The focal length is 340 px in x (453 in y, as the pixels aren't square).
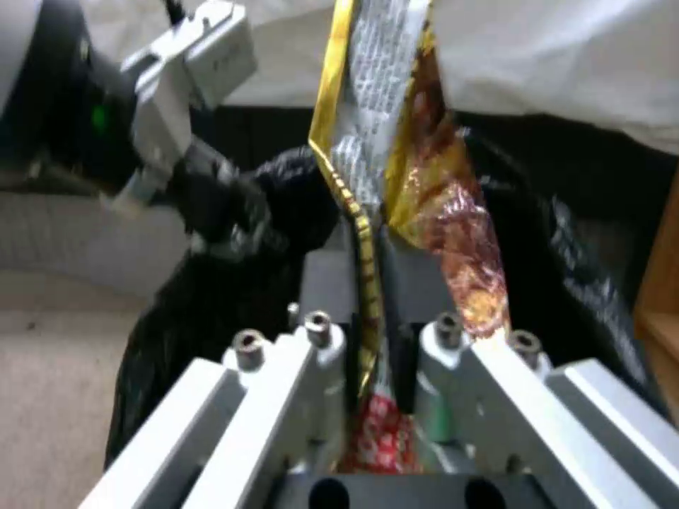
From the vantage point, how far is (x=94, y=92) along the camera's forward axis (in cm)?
13.4

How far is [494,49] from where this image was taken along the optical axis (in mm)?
481

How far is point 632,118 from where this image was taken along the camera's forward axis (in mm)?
502

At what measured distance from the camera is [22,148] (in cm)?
12.5

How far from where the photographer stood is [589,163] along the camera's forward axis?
56.7 centimetres

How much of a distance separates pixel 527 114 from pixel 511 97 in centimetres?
5.1

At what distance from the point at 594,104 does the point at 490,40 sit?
16.9cm

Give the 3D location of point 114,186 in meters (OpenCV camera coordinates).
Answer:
(-0.101, -0.023, 0.153)

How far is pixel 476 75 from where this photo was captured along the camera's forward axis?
492 millimetres

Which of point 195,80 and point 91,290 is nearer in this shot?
point 195,80

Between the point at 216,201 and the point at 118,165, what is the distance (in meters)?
0.045

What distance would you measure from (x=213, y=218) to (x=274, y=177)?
61 millimetres

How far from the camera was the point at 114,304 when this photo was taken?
2.460ft

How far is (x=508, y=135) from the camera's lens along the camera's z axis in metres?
0.556

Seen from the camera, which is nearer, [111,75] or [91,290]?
[111,75]

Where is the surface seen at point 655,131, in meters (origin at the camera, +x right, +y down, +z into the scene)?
(0.479, -0.141, 0.518)

